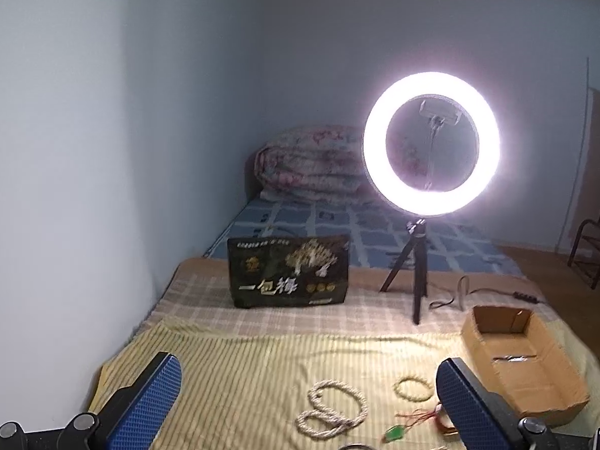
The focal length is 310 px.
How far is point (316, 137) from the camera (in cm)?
121.5
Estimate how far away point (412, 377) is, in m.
0.46
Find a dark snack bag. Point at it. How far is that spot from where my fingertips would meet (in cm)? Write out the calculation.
Where the fingertips would meet: at (304, 350), depth: about 13.1 cm
Dark snack bag: at (275, 272), depth: about 60.5 cm
Forward = object depth - fingertip depth = 60.5 - 13.1 = 47.4 cm
Right of the fingertips: about -5.9 cm
Down from the fingertips: about -2.8 cm
Distance = sqrt(forward^2 + right^2 + down^2) = sqrt(47.4^2 + (-5.9)^2 + (-2.8)^2) = 47.8 cm
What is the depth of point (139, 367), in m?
0.44
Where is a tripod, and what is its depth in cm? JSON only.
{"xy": [415, 243], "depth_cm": 58.8}
